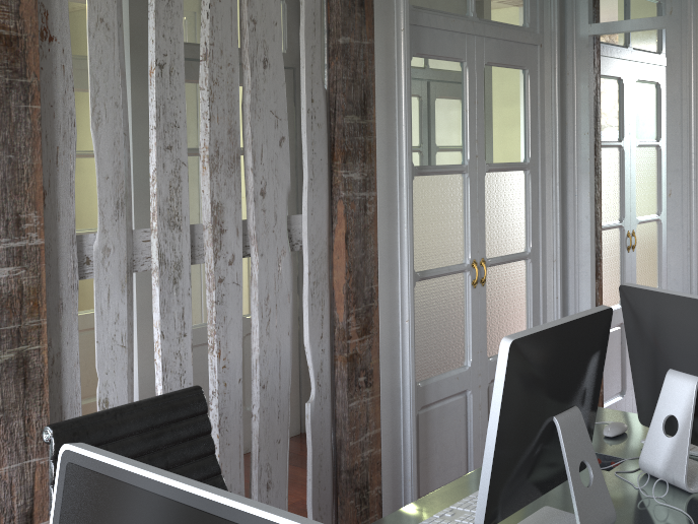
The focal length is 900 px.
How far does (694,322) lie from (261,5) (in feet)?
5.21

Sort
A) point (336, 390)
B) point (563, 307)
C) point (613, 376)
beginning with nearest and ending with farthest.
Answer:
1. point (336, 390)
2. point (563, 307)
3. point (613, 376)

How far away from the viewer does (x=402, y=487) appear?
3.42m

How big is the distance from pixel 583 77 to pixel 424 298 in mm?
1417

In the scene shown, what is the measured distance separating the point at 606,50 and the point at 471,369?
1.93 metres

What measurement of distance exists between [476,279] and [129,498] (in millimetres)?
2757

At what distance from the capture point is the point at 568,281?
14.2ft

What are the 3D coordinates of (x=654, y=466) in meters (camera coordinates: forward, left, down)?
(2.35, -0.79, 0.53)

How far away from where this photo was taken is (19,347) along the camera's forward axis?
2236 millimetres

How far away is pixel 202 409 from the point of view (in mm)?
2289

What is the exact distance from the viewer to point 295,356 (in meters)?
5.18

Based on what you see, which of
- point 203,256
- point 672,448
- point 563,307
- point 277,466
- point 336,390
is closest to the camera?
point 672,448

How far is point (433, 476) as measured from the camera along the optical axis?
144 inches

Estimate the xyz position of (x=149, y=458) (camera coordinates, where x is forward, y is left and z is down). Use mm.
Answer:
(2173, 463, 454)

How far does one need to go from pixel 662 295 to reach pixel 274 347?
1228 mm

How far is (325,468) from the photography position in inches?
124

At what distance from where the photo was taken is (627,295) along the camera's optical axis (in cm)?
249

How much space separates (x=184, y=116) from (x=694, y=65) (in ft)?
7.71

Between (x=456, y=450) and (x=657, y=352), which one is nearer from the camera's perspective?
(x=657, y=352)

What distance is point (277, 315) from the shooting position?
9.64 ft

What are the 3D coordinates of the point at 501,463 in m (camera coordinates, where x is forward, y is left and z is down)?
(1.90, -0.32, 0.42)

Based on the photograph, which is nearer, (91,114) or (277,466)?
(91,114)

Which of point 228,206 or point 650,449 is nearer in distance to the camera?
point 650,449
